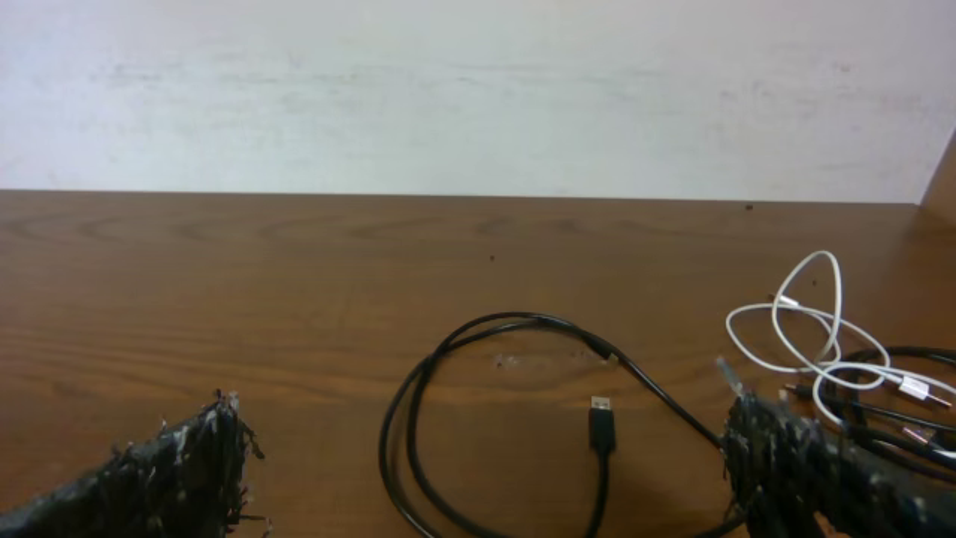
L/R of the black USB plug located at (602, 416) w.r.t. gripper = right
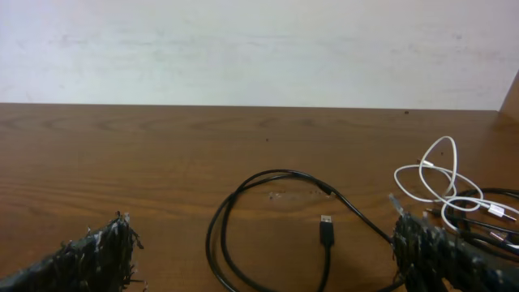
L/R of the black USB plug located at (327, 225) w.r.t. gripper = right
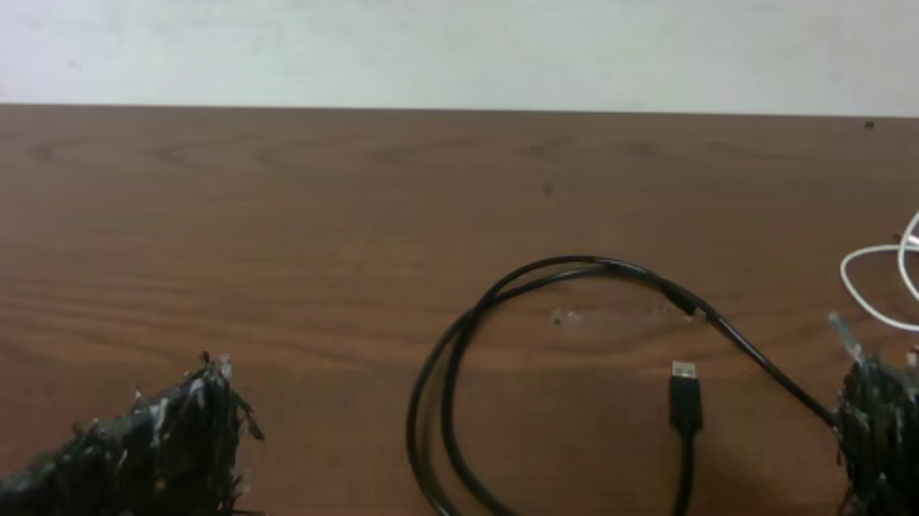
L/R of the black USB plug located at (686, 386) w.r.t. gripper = right
